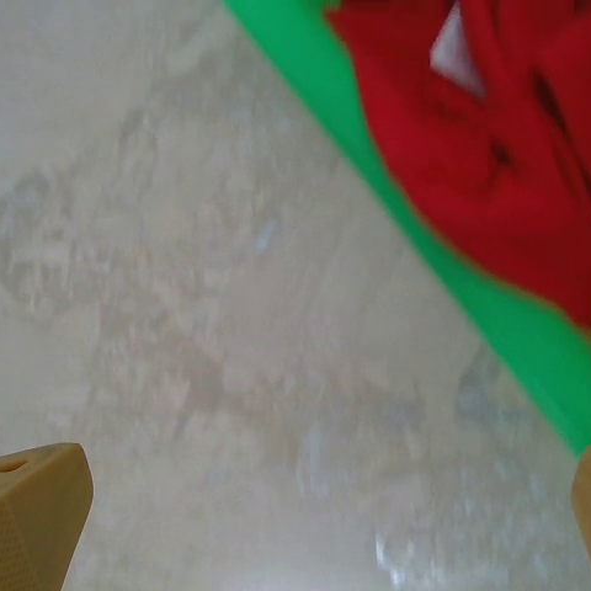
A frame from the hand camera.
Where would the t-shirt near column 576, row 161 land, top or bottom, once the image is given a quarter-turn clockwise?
bottom
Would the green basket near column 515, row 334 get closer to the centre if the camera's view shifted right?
yes
